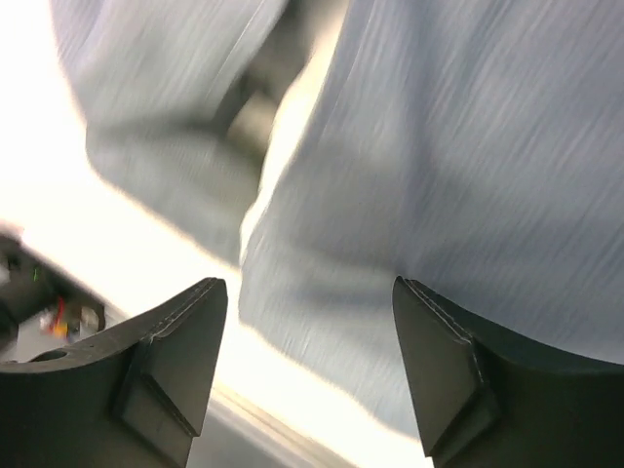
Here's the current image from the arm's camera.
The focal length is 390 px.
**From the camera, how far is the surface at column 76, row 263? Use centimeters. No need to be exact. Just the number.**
47

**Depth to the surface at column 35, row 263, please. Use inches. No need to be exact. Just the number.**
20

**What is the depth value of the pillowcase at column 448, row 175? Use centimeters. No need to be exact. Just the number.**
12

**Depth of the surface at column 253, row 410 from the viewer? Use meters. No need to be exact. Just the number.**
0.44

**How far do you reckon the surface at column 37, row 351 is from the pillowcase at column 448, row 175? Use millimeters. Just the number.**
785

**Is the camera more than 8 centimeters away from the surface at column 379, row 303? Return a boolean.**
True

